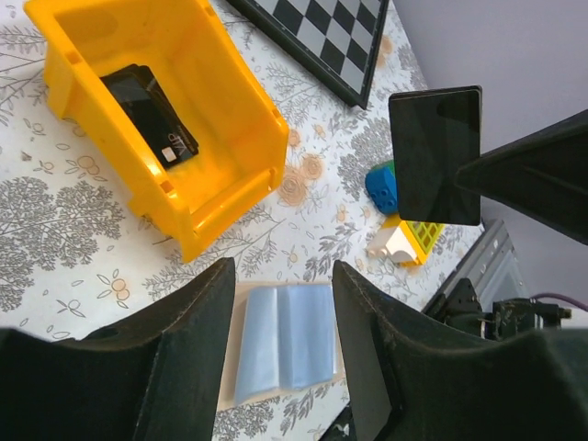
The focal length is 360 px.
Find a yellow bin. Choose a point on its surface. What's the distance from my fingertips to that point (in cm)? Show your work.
Where the fingertips would meet: pixel (282, 267), depth ≈ 14.9 cm
Yellow bin: pixel (235, 132), depth ≈ 32.0 cm
Forward = object depth - fingertip depth = 32.0 - 14.9 = 17.1 cm
Right of the fingertips ≈ -4.4 cm
Down from the fingertips ≈ -9.9 cm
Straight-line distance = √(forward² + right² + down²) = √(17.1² + (-4.4)² + (-9.9)²) = 20.2 cm
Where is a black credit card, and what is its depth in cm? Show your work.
Position in the image: (133, 86)
Opposite edges: (122, 69), (183, 161)
Size in the image = √((183 - 122)² + (161 - 69)²) = 110 px
Actual size ≈ 8.8 cm
Distance = focal length · actual size / size in the image = 360 · 8.8 / 110 = 28.8 cm
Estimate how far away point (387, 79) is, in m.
0.54
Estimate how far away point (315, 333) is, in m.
0.36
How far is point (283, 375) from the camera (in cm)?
33.6
